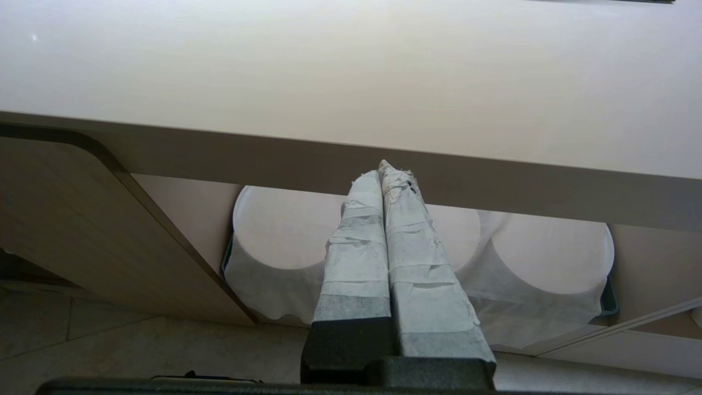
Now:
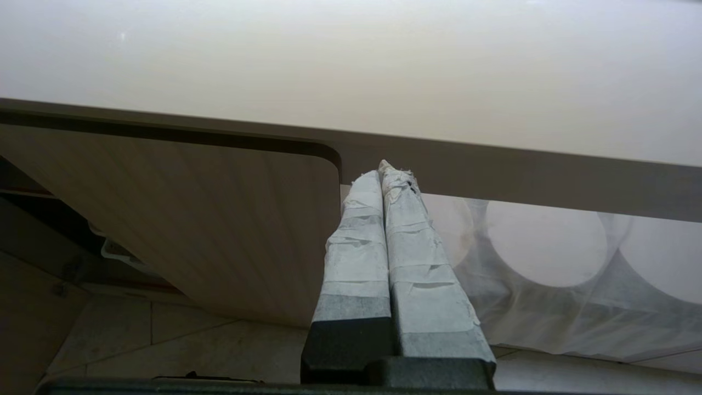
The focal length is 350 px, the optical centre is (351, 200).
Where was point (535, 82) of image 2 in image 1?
[275, 62]
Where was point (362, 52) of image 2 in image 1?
[116, 38]
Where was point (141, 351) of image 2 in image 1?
[55, 348]
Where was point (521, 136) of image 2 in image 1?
[227, 115]
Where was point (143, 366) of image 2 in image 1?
[56, 362]
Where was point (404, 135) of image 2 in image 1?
[109, 115]
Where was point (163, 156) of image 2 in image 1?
out of view
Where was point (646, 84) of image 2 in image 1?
[393, 63]
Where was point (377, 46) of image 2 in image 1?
[134, 32]
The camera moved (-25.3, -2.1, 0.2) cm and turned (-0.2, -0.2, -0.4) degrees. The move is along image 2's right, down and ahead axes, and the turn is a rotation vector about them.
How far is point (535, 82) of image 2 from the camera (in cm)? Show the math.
In image 1: (275, 62)
Lens distortion: small
Corrected for the turn = (275, 62) rotated by (0.2, 0.2, 0.4) degrees = (277, 60)
Parallax in x = 277 − 535 = -258 px
Pixels from centre = 277 − 351 = -74 px
Depth = (focal length × move right − pixels from centre × move ahead) / parallax = (350 × (-25.3) − (-74) × 0.2) / (-258) = (-8855 − (-14.8)) / (-258) = -8840.2 / (-258) = 34.3 cm
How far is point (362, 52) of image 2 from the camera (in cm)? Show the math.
In image 1: (116, 38)
Lens distortion: small
Corrected for the turn = (116, 38) rotated by (0.2, 0.2, 0.4) degrees = (119, 35)
Parallax in x = 119 − 362 = -243 px
Pixels from centre = 119 − 351 = -232 px
Depth = (focal length × move right − pixels from centre × move ahead) / parallax = (350 × (-25.3) − (-232) × 0.2) / (-243) = (-8855 − (-46.4)) / (-243) = -8808.6 / (-243) = 36.2 cm
